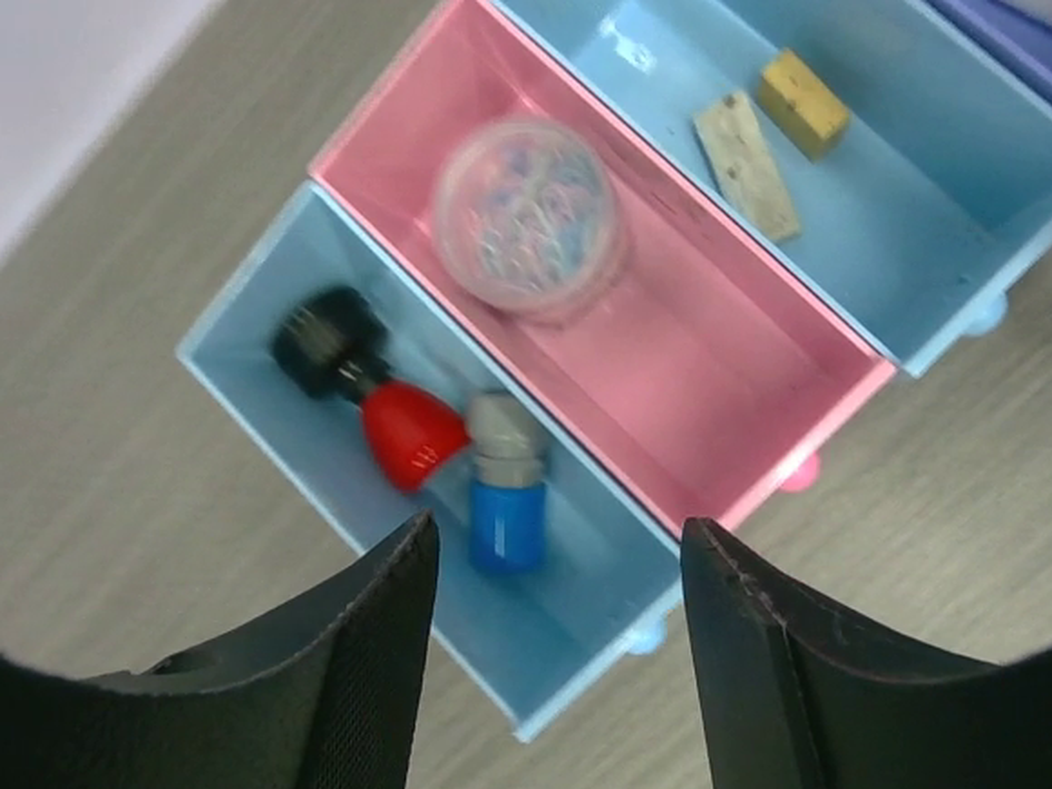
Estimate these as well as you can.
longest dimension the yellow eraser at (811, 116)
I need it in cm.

3.4 cm

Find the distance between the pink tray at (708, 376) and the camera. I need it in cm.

26.6 cm

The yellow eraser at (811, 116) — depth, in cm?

23.5 cm

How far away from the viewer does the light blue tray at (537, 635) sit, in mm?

259 mm

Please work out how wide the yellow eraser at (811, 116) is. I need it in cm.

1.9 cm

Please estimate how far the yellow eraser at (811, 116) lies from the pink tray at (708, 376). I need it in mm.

94 mm

